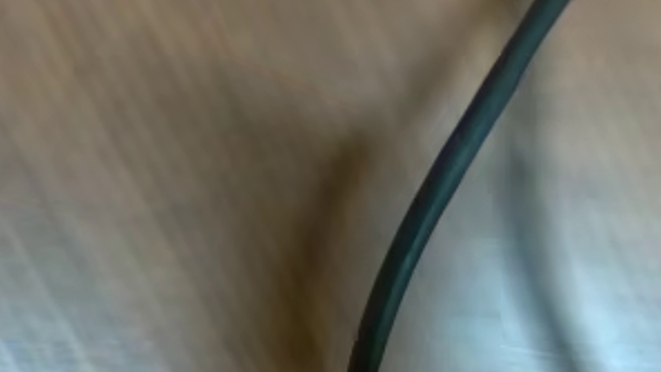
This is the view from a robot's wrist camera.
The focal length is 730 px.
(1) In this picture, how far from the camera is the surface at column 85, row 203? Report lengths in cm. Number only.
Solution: 10.8
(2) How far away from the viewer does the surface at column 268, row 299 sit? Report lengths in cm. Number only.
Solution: 11.1
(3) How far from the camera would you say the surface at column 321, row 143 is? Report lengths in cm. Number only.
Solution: 10.9
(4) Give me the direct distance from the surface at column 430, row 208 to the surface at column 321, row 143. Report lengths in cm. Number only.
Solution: 1.9
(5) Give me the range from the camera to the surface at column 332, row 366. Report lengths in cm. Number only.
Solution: 11.3
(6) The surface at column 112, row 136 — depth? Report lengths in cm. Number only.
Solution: 10.8
